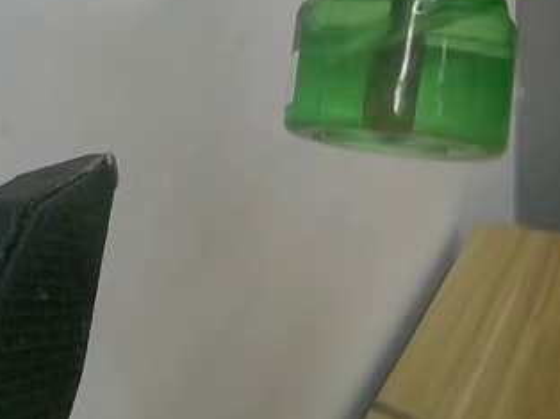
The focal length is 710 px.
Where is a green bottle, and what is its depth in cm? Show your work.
Pixel: (405, 31)
Opposite edges: (295, 34), (513, 56)
Size in pixels = sqrt((513 - 295)^2 + (56 - 34)^2) = 219 px
Actual size: about 3.9 cm
Depth = focal length * actual size / size in pixels = 710 * 3.9 / 219 = 12.6 cm
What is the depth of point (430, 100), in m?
0.117
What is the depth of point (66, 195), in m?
0.083
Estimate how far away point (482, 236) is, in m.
0.574
